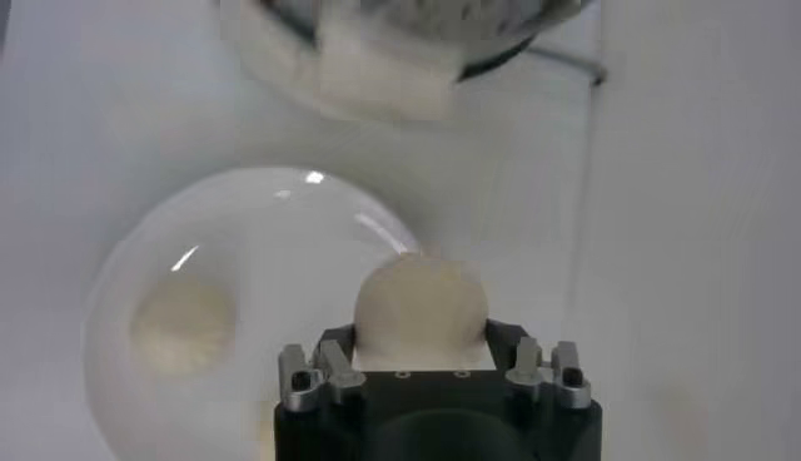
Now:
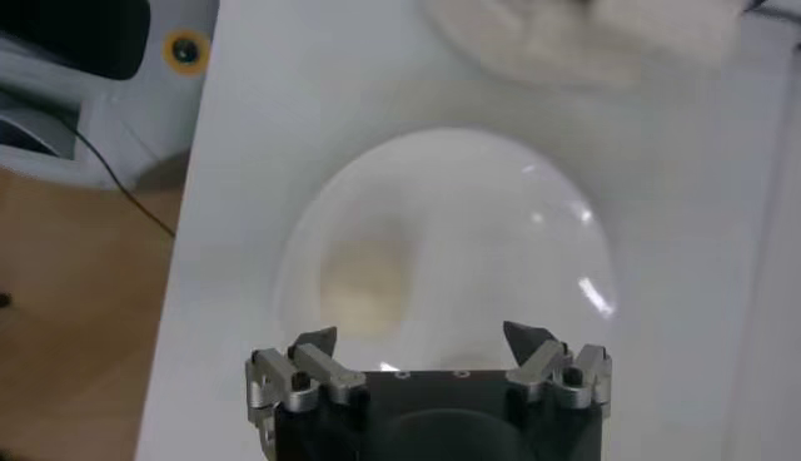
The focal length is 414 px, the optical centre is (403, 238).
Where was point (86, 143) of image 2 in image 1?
out of view
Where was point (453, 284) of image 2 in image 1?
[279, 315]
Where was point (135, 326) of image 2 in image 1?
out of view
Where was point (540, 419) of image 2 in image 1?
on the gripper
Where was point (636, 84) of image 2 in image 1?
[449, 116]
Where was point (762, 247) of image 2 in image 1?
[571, 256]
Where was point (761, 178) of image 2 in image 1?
[566, 196]
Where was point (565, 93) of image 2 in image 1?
[381, 126]
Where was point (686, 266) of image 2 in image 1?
[506, 278]
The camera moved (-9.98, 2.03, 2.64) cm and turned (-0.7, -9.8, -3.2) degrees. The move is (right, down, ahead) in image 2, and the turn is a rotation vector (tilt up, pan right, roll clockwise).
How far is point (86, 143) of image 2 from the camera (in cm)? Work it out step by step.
Match in image 1: out of view, so can't triangulate
Depth ~ 77.9 cm
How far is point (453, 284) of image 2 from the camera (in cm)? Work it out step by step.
Match in image 1: (279, 315)
Lens distortion: small
Corrected for the turn = (279, 315) rotated by (0.7, 9.8, 3.2) degrees = (349, 302)
Disparity in x = 349 - 453 = -104 px
Pixels from centre = 349 - 403 = -54 px
Depth = (focal length * move right - pixels from centre * move ahead) / disparity = (414 * (-9.98) - (-54) * 2.64) / (-104) = (-4131.72 - (-142.56)) / (-104) = -3989.16 / (-104) = 38.4 cm
